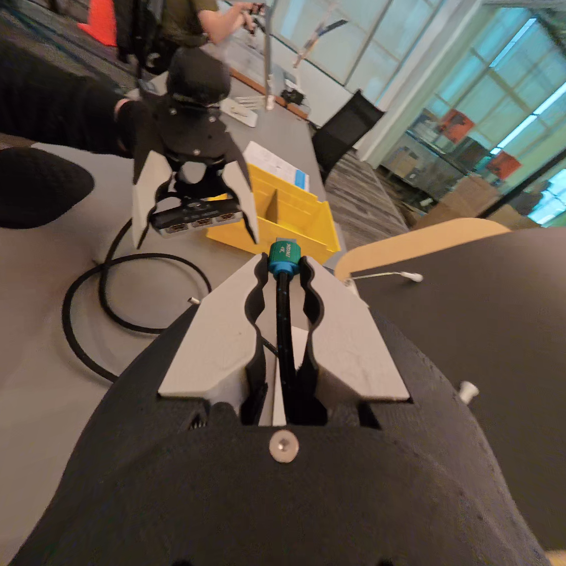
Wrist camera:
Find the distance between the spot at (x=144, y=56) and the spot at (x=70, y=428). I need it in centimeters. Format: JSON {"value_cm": 237.5}
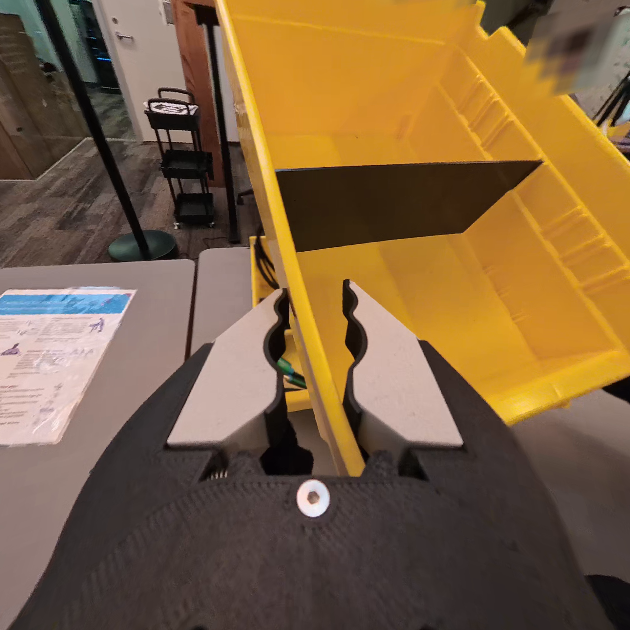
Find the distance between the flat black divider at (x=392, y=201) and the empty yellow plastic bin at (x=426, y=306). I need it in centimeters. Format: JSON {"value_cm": 8.5}
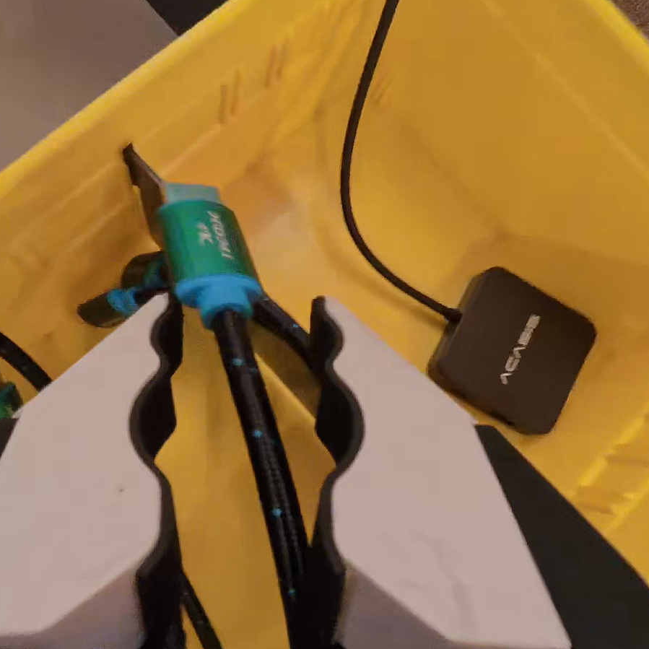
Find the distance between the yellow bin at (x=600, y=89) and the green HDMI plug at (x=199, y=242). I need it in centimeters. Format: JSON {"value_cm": 15.8}
